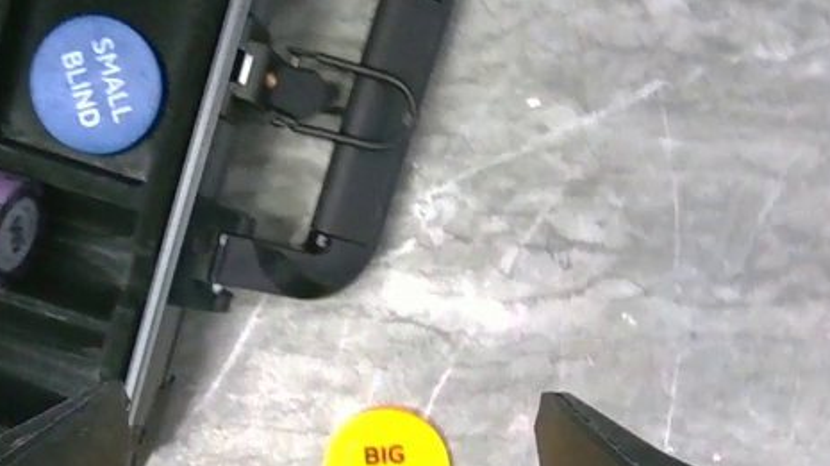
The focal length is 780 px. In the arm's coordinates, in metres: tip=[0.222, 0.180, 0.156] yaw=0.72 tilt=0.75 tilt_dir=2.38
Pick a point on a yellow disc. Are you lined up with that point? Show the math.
Yellow disc: pixel (390, 454)
Going straight down, the gripper lands at: (379, 309)
Gap right in the image ≈ 0.004 m
Gap up in the image ≈ -0.056 m
Image right, in the arm's axes = (cos(yaw), sin(yaw)) = (cos(0.72), sin(0.72)) = (0.752, 0.659)
Image up, in the arm's axes = (-sin(yaw), cos(yaw)) = (-0.659, 0.752)
Move = gap right * image right + gap up * image up = 0.004 * (0.752, 0.659) + (-0.056) * (-0.659, 0.752) = (0.040, -0.039) m
Goal = tip + move = (0.222, 0.180) + (0.040, -0.039) = (0.262, 0.141) m
Length of the move = sqrt(0.040^2 + (-0.039)^2) = 0.056 m
Lined up (within 0.02 m)? 0.056 >= 0.02, so no
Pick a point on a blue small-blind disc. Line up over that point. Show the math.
Blue small-blind disc: pixel (95, 70)
Going straight down, the gripper lands at: (379, 309)
Gap right in the image ≈ -0.101 m
Gap up in the image ≈ 0.088 m
Image right, in the arm's axes = (cos(yaw), sin(yaw)) = (cos(0.72), sin(0.72)) = (0.752, 0.659)
Image up, in the arm's axes = (-sin(yaw), cos(yaw)) = (-0.659, 0.752)
Move = gap right * image right + gap up * image up = -0.101 * (0.752, 0.659) + 0.088 * (-0.659, 0.752) = (-0.134, 0.000) m
Goal = tip + move = (0.222, 0.180) + (-0.134, 0.000) = (0.088, 0.180) m
Length of the move = sqrt((-0.134)^2 + 0.000^2) = 0.134 m
Lined up before the move (within 0.02 m)? 0.134 >= 0.02, so no
